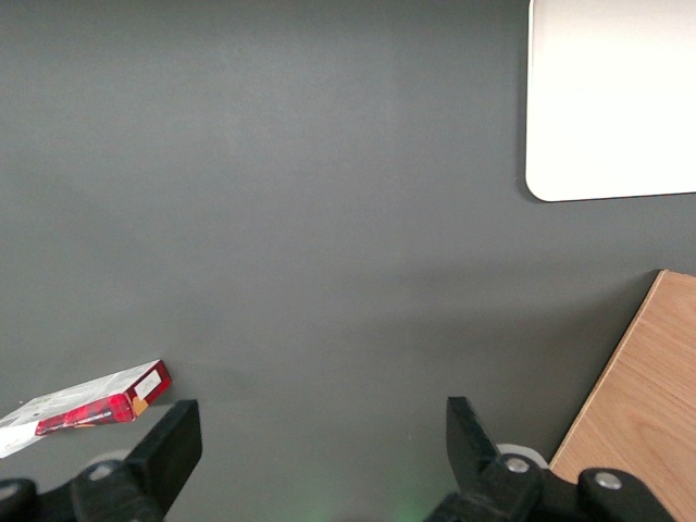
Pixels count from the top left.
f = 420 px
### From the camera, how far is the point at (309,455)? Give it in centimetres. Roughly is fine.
65 cm

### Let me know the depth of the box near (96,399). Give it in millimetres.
535 mm

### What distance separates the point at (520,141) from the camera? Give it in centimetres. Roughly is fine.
54 cm

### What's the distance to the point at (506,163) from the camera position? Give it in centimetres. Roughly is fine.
54 cm

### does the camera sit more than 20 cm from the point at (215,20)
Yep

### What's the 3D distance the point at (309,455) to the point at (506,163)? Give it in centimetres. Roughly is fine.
51 cm

